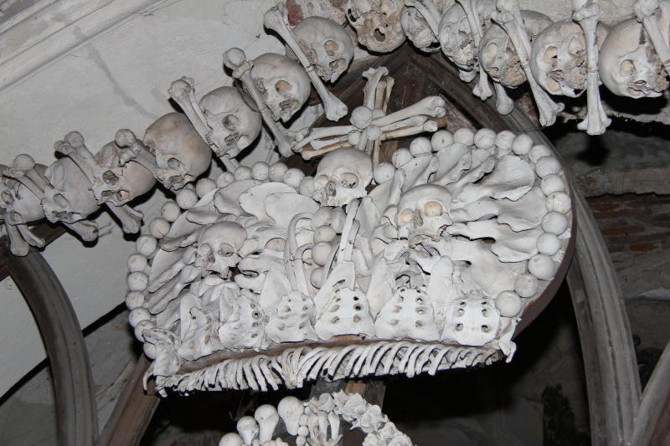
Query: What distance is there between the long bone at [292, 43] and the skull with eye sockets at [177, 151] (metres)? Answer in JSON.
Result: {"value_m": 0.37}
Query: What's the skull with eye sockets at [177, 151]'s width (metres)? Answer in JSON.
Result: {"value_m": 0.12}
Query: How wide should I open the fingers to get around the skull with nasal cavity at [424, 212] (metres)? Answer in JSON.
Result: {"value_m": 0.13}
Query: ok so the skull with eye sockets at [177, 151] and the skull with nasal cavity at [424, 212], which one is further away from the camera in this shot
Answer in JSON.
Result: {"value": "skull with eye sockets"}
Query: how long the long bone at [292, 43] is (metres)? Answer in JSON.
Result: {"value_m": 0.30}
